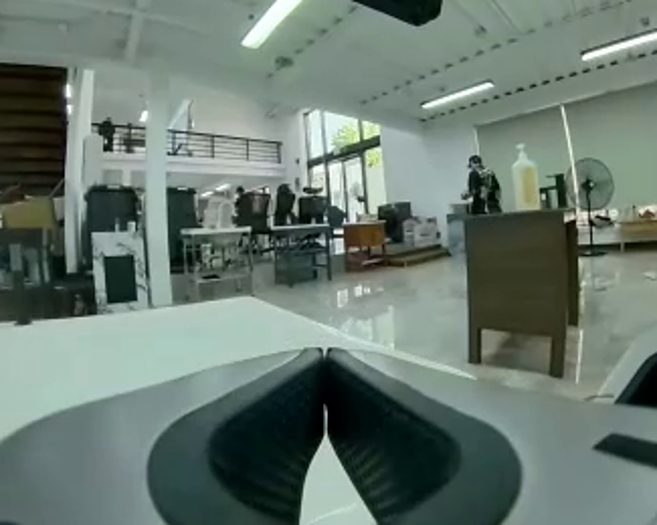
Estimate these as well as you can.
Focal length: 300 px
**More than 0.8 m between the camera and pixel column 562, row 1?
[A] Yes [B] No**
[A] Yes

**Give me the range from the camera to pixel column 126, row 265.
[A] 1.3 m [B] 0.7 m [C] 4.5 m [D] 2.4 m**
[D] 2.4 m

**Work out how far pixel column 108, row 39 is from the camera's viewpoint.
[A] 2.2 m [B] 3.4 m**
[A] 2.2 m

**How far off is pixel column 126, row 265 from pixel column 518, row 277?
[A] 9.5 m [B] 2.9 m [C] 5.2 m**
[B] 2.9 m

